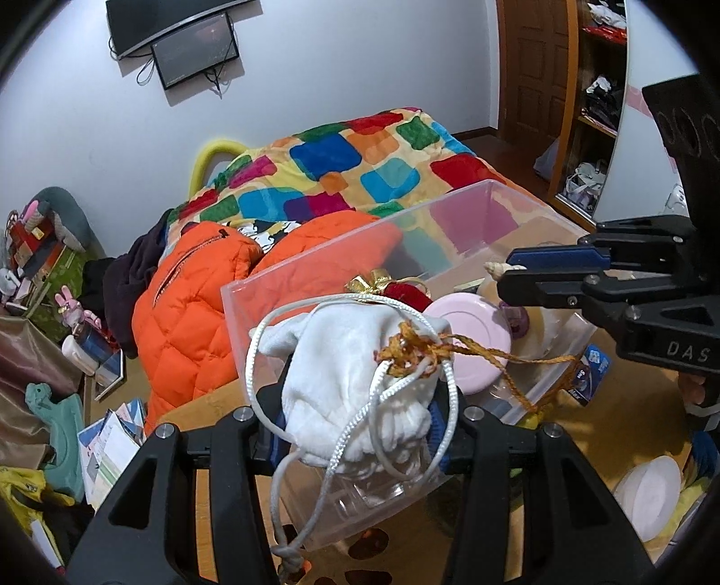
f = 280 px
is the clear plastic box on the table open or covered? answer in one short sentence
the clear plastic box is open at the top.
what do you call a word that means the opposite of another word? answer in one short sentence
a word with the opposite meaning is called an antonym.
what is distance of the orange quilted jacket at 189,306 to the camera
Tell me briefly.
The orange quilted jacket at 189,306 appears at a camera distance of 266 mm.
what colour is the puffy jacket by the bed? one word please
orange
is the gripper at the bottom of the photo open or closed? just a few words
partly open, holding something
